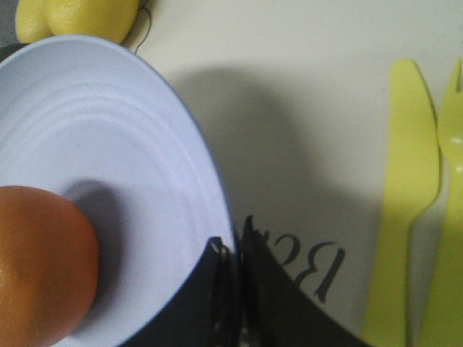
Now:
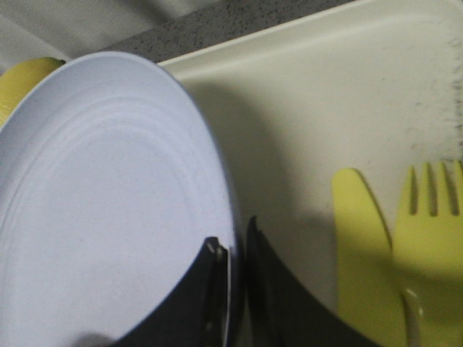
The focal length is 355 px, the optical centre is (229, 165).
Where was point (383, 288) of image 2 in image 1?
[426, 148]
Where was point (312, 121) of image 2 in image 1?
[374, 18]
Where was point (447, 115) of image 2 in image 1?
out of view
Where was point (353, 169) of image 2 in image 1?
[410, 59]
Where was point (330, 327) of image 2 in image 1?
on the gripper
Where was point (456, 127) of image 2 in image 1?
out of view
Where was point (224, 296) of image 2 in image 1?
on the gripper
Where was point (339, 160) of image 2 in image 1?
[397, 53]
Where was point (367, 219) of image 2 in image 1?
[418, 98]
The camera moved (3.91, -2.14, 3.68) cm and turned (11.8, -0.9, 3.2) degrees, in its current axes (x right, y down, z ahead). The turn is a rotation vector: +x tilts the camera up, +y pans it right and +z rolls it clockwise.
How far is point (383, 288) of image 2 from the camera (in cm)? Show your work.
Match in image 1: (426, 148)
Lens distortion: small
Corrected for the turn = (426, 148) rotated by (-11.8, 0.9, -3.2) degrees = (436, 210)
Parallax in y = 210 - 288 = -78 px
Pixels from centre = 210 - 165 = 45 px
Depth = (focal length × move down - pixels from centre × move ahead) / parallax = (355 × (-2.14) - 45 × 3.68) / (-78) = (-759.7 - 165.6) / (-78) = -925.3 / (-78) = 11.9 cm
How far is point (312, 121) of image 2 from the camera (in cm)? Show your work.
Match in image 1: (374, 18)
Lens distortion: small
Corrected for the turn = (374, 18) rotated by (-11.8, 0.9, -3.2) degrees = (365, 90)
Parallax in x = 365 - 312 = 53 px
Pixels from centre = 365 - 229 = 136 px
Depth = (focal length × move right - pixels from centre × move ahead) / parallax = (355 × 3.91 - 136 × 3.68) / 53 = (1388.05 - 500.48) / 53 = 887.57 / 53 = 16.7 cm
